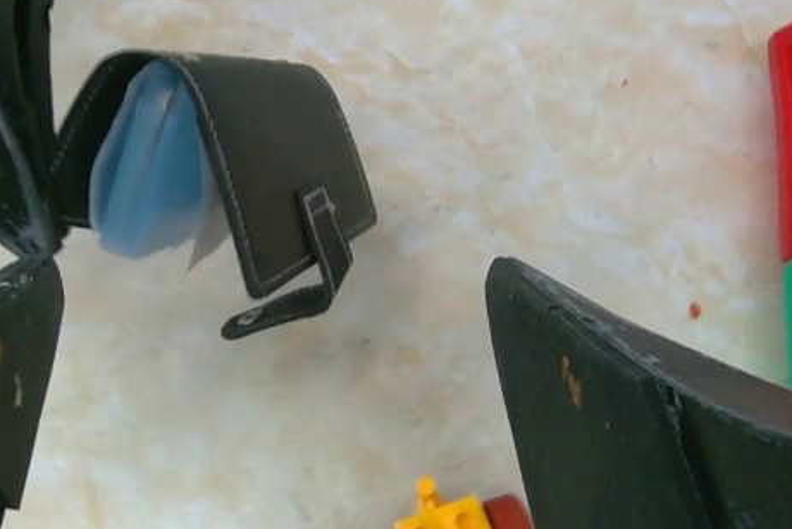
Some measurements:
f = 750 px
To protect a centred gripper from the small black leather card holder at (x=262, y=145), on which side should a bumper pad go, left or right? Answer: left
To tow the small black leather card holder at (x=262, y=145) toward the nearer side edge of the picture, do you pull it right? Answer: no
